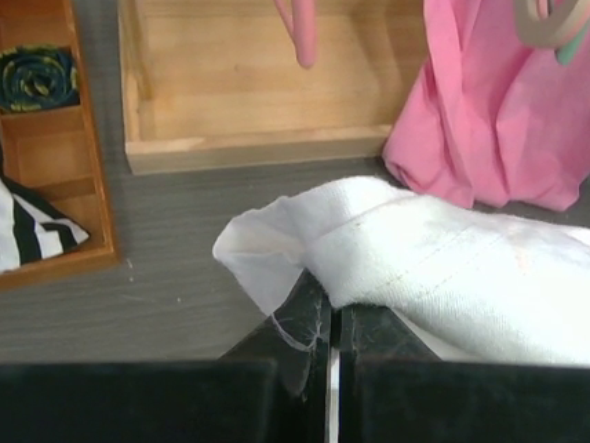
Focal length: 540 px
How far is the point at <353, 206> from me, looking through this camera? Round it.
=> The camera is 11 centimeters from the point at <353, 206>.
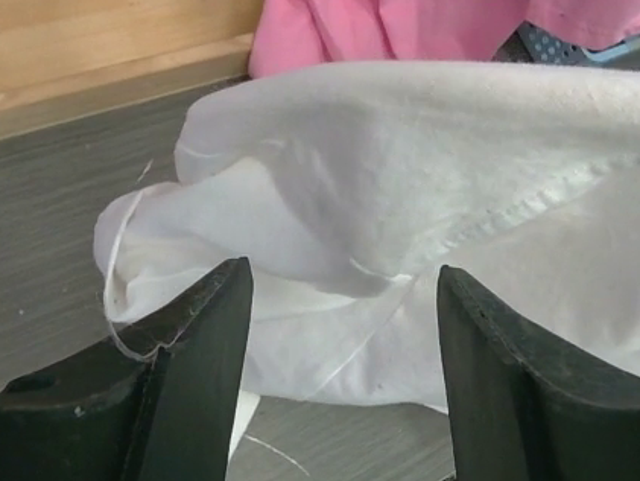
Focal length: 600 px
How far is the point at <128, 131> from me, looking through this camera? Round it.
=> The camera is 57 centimeters from the point at <128, 131>.
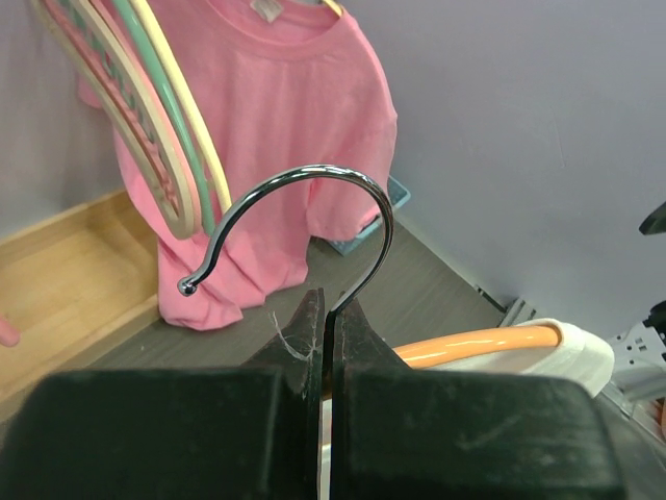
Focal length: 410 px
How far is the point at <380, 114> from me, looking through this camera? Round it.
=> The camera is 53 centimeters from the point at <380, 114>.
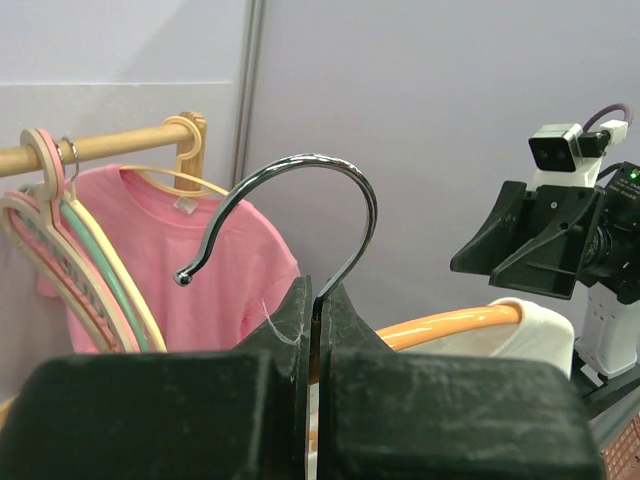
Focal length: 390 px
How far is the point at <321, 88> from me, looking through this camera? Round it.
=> The camera is 89 centimeters from the point at <321, 88>.
